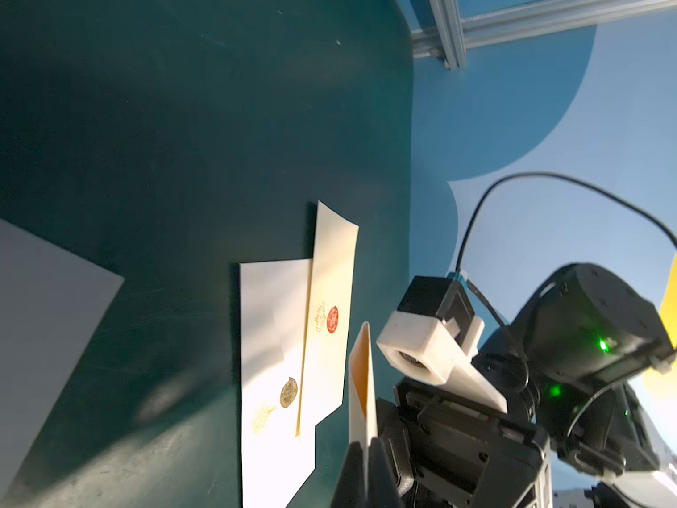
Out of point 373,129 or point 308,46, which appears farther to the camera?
point 373,129

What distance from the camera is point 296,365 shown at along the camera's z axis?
0.923ft

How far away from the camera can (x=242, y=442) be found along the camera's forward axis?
0.736 feet

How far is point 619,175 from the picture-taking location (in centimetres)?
52.1

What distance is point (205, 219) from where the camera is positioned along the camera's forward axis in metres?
0.191

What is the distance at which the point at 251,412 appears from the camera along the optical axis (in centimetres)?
23.2

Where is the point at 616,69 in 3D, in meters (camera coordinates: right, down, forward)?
(0.494, -0.305, 0.504)

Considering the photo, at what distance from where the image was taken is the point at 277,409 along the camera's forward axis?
25.9cm

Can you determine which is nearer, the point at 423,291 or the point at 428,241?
the point at 423,291

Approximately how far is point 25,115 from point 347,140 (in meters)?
0.278

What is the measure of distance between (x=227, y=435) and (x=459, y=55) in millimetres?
652

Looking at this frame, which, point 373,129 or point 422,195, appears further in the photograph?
point 422,195

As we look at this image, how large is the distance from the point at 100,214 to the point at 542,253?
0.696 metres

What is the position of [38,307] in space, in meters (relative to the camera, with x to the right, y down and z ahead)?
(-0.115, 0.020, 0.126)

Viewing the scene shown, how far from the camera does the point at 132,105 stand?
0.507 ft

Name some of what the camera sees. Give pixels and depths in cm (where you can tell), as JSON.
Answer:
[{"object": "paper", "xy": [362, 377], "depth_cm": 10.9}, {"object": "gold seal", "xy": [288, 393], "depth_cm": 27.3}, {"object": "red seal", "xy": [333, 320], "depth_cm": 34.8}, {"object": "grey sheet", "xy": [2, 317]}]

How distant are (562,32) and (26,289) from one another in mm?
769

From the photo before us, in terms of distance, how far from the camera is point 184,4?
176 millimetres
